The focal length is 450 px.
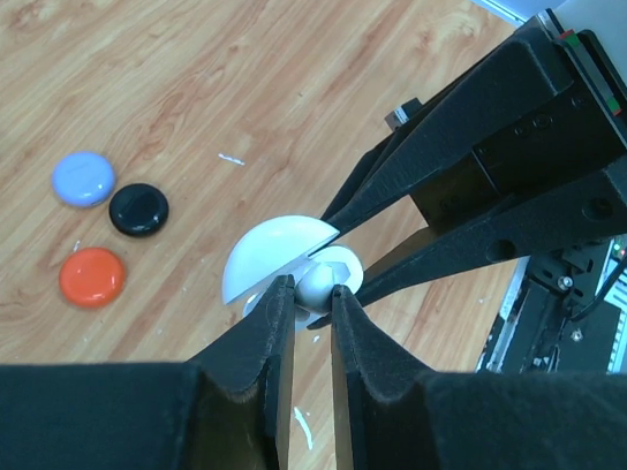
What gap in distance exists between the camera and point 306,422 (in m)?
0.362

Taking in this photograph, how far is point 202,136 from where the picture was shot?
0.437m

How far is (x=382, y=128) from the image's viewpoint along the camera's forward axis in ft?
1.573

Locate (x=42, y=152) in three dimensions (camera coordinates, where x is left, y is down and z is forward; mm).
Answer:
(245, -74, 402)

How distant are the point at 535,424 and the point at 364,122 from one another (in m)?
0.468

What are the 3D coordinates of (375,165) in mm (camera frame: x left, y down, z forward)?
(-25, -29, 185)

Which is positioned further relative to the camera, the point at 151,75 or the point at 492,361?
the point at 151,75

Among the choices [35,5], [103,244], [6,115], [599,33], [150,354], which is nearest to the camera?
[599,33]

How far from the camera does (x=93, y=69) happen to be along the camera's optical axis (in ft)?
1.448

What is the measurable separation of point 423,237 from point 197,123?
1.048 feet

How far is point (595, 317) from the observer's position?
439 millimetres

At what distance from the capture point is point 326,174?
1.467 ft

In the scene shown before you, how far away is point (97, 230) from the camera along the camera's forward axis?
0.386m

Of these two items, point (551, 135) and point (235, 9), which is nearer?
point (551, 135)

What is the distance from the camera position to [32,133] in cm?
40.7

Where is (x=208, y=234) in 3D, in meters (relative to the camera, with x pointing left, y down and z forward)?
(0.094, -0.001, 0.403)

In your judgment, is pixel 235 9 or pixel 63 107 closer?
pixel 63 107

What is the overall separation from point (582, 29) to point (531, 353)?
0.354m

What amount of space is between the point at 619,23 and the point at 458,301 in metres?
0.325

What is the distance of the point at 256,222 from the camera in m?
0.415

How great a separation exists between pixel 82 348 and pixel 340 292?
11.87 inches

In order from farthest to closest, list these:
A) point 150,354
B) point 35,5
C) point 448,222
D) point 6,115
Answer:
1. point 35,5
2. point 6,115
3. point 150,354
4. point 448,222

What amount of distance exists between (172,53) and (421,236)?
384 millimetres
